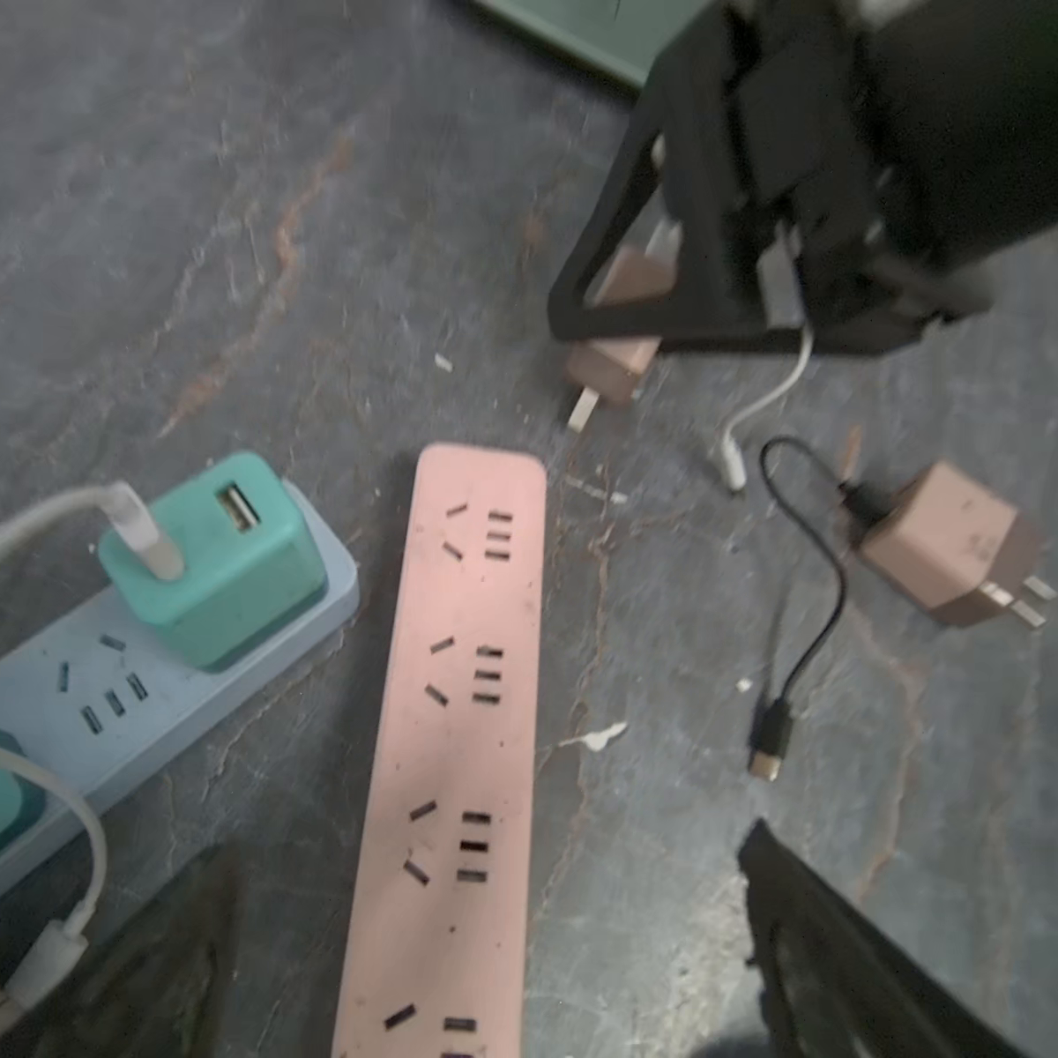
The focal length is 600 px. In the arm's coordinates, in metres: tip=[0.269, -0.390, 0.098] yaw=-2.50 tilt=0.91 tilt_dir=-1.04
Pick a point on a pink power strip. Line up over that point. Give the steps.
Pink power strip: pixel (433, 972)
Spot straight below the gripper: (456, 852)
Gap right in the picture ~ -0.006 m
Gap up in the picture ~ -0.024 m
Picture right, in the arm's axes = (cos(yaw), sin(yaw)) = (cos(-2.50), sin(-2.50)) = (-0.801, -0.598)
Picture up, in the arm's axes = (-sin(yaw), cos(yaw)) = (0.598, -0.801)
Move = gap right * picture right + gap up * picture up = -0.006 * (-0.801, -0.598) + (-0.024) * (0.598, -0.801) = (-0.010, 0.023) m
Target = tip + move = (0.269, -0.390) + (-0.010, 0.023) = (0.259, -0.367) m
Distance to move = sqrt((-0.010)**2 + 0.023**2) = 0.025 m
Lined up before the move (within 0.02 m)? 0.025 >= 0.02, so no
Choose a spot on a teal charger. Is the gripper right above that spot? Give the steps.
Teal charger: pixel (250, 582)
Spot straight below the gripper: (456, 852)
Gap right in the picture ~ -0.052 m
Gap up in the picture ~ 0.054 m
Picture right, in the arm's axes = (cos(yaw), sin(yaw)) = (cos(-2.50), sin(-2.50)) = (-0.801, -0.598)
Picture up, in the arm's axes = (-sin(yaw), cos(yaw)) = (0.598, -0.801)
Move = gap right * picture right + gap up * picture up = -0.052 * (-0.801, -0.598) + 0.054 * (0.598, -0.801) = (0.074, -0.012) m
Target = tip + move = (0.269, -0.390) + (0.074, -0.012) = (0.343, -0.402) m
Distance to move = sqrt(0.074**2 + (-0.012)**2) = 0.075 m
Lined up (within 0.02 m)? 0.075 >= 0.02, so no
